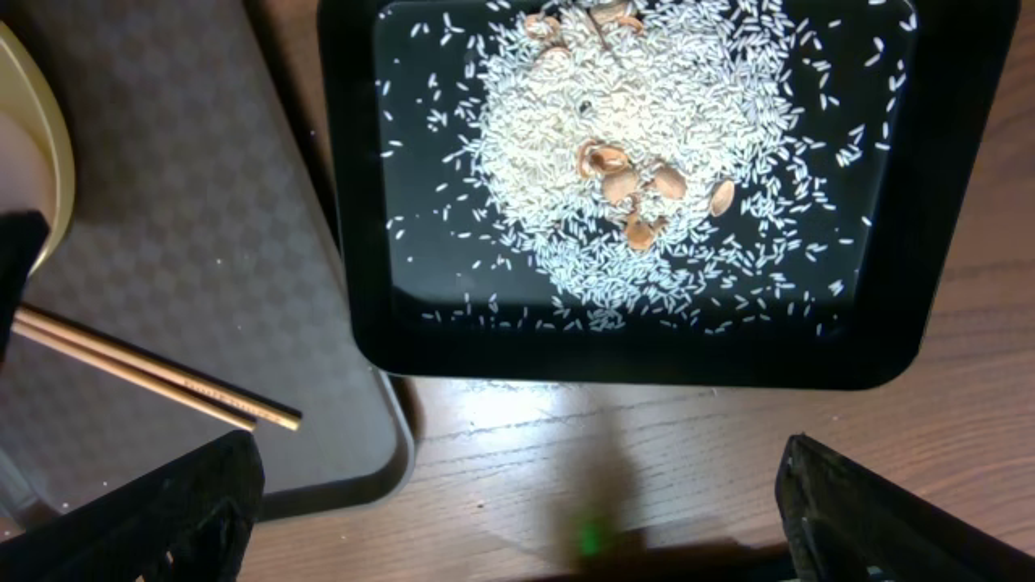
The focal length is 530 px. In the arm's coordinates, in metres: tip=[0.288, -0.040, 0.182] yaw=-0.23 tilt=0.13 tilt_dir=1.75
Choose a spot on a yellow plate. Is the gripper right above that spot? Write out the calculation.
Yellow plate: at (26, 96)
Going straight down, the gripper lands at: (534, 244)
Error right in the image: about -0.262 m
Error up in the image: about 0.073 m
Image right, in the arm's axes = (cos(yaw), sin(yaw)) = (cos(-0.23), sin(-0.23)) = (0.974, -0.228)
Image up, in the arm's axes = (-sin(yaw), cos(yaw)) = (0.228, 0.974)
Move = error right * image right + error up * image up = -0.262 * (0.974, -0.228) + 0.073 * (0.228, 0.974) = (-0.239, 0.131) m
Goal = tip + move = (0.288, -0.040) + (-0.239, 0.131) = (0.049, 0.091) m
Distance to move = sqrt((-0.239)^2 + 0.131^2) = 0.273 m
Lined up (within 0.02 m)? 0.273 >= 0.02, so no
